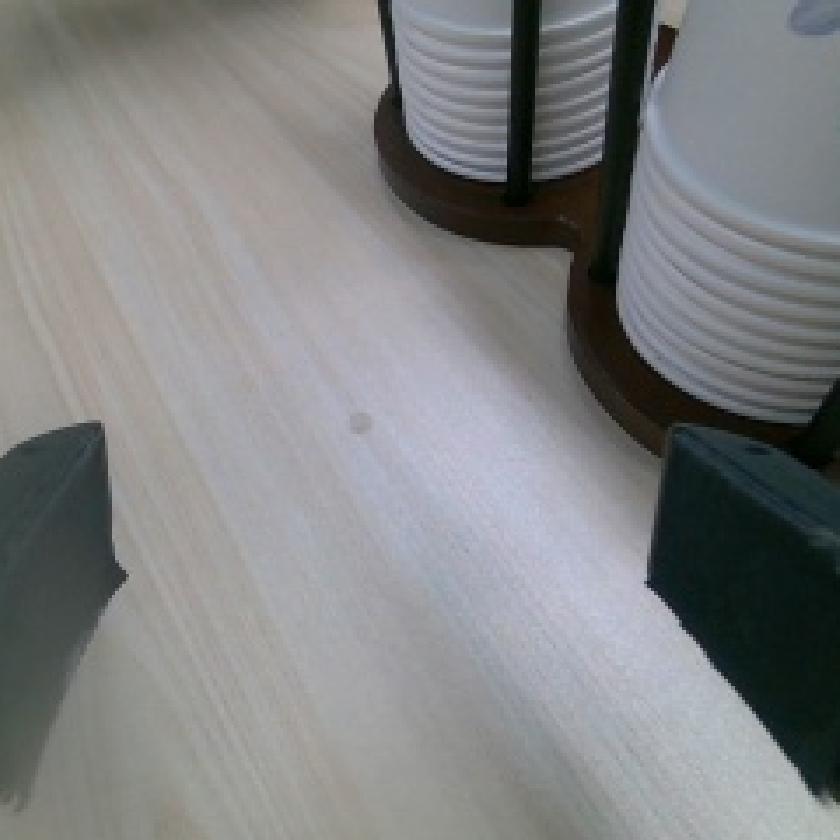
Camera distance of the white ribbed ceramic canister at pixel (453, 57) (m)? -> 0.195m.
